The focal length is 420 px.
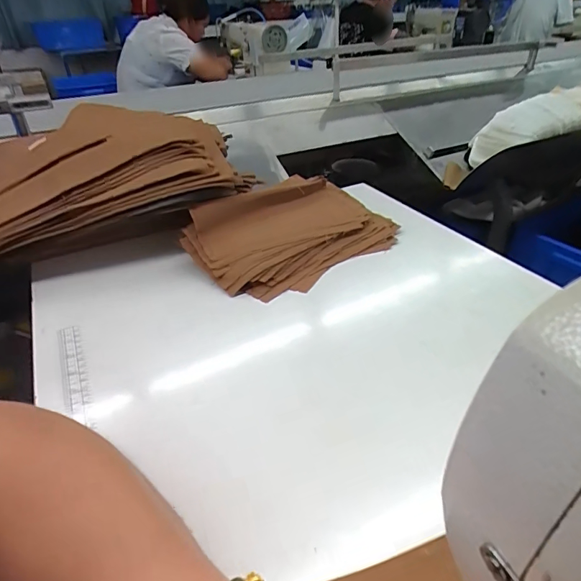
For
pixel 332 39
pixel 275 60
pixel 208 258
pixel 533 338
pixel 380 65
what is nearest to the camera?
pixel 533 338

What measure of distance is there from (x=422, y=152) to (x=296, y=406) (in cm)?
71.3

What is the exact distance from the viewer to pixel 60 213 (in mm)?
502

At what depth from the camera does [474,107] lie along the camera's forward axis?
133.8 cm

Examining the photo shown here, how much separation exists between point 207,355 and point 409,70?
1048mm

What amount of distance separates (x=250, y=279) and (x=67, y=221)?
0.228 metres

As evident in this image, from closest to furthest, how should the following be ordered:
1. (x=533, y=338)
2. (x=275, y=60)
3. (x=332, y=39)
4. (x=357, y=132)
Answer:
(x=533, y=338) → (x=357, y=132) → (x=275, y=60) → (x=332, y=39)

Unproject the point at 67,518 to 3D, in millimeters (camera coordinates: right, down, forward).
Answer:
(-108, 110, 205)

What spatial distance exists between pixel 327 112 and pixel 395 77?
0.807 feet

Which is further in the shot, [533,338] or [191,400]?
[191,400]

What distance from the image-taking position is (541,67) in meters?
1.337

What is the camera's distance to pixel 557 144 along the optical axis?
3.344ft

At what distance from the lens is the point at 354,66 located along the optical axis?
3.561 ft

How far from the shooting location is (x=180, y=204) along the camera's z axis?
583 mm

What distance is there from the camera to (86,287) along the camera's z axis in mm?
507

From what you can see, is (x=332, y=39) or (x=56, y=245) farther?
(x=332, y=39)

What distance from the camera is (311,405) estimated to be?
1.881 feet

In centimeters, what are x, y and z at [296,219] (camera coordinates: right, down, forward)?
(0.8, -9.4, 56.2)

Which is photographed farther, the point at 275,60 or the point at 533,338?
the point at 275,60

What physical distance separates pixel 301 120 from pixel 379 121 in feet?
0.633

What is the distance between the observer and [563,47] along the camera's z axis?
1300 mm

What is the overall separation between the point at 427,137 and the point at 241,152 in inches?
24.64

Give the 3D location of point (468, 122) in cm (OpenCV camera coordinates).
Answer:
(58.0, -54.7, 137.8)
